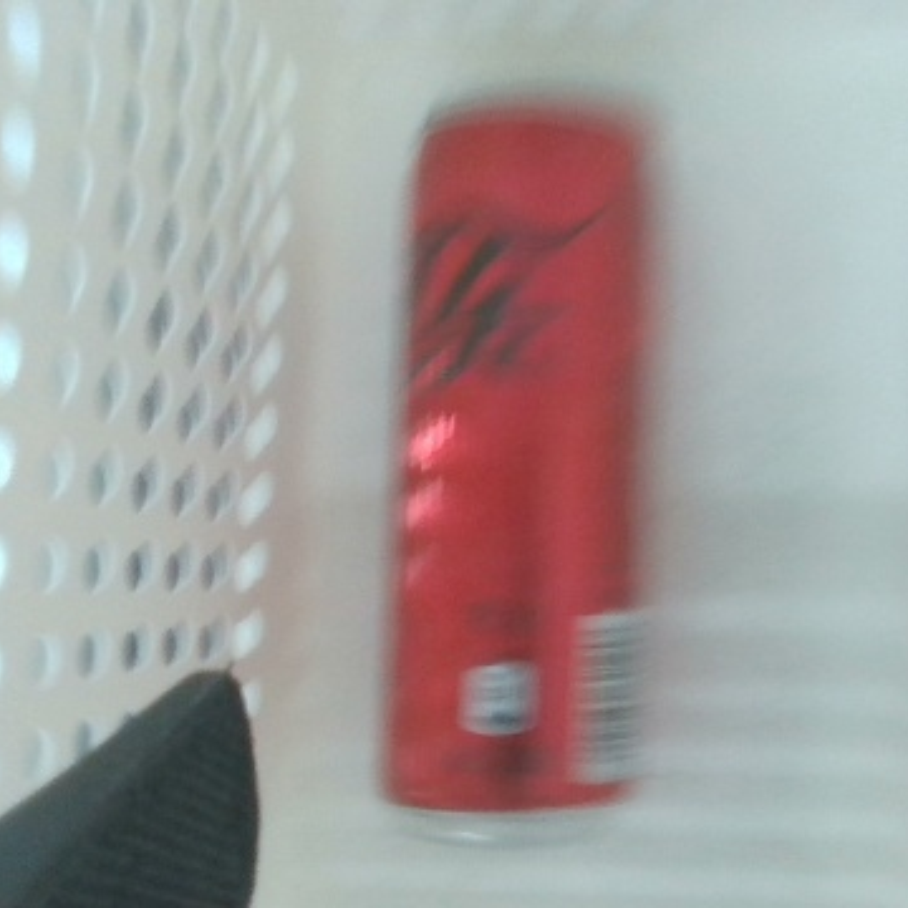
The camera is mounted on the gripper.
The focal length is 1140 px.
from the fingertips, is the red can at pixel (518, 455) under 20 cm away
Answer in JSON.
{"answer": true}
